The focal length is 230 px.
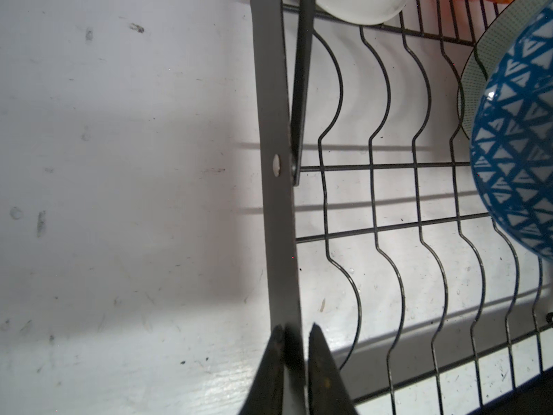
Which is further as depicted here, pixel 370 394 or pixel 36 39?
pixel 370 394

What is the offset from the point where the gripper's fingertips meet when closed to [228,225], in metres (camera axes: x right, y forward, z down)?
(-0.035, 0.048, -0.039)

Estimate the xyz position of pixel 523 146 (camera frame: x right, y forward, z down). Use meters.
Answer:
(0.120, 0.102, -0.028)

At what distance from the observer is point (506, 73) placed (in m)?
0.10

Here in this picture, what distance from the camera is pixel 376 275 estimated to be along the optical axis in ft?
0.52

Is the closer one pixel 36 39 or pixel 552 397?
pixel 36 39

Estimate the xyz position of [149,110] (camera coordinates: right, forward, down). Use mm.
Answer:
(-71, 137, -51)

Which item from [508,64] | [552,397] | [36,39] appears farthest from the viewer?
[552,397]

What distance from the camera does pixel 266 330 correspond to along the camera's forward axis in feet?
0.48

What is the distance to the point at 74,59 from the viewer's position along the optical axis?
13.0 centimetres

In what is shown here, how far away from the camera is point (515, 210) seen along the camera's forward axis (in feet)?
0.36

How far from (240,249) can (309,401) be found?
0.275 ft

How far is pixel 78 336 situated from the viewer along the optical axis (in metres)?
0.12

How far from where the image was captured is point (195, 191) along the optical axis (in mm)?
140

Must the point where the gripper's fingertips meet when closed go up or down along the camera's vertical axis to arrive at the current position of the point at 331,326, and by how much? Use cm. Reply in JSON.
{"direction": "down", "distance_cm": 2.4}

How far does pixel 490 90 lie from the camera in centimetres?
11.1

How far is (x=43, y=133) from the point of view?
126mm

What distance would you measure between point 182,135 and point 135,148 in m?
0.03

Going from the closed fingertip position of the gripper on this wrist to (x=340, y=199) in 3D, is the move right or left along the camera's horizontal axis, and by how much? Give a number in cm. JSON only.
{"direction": "right", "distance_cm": 3.6}

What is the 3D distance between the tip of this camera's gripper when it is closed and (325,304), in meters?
0.06

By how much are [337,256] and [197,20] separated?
0.538ft

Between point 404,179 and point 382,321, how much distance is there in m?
0.10

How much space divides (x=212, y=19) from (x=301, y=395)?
18.8cm

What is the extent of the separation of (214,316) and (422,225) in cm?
15.2

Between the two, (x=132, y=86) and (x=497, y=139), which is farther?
(x=132, y=86)

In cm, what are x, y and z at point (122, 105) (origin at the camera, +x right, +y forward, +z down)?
(-8.4, 13.4, -5.2)

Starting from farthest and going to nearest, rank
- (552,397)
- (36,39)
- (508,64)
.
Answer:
(552,397), (36,39), (508,64)
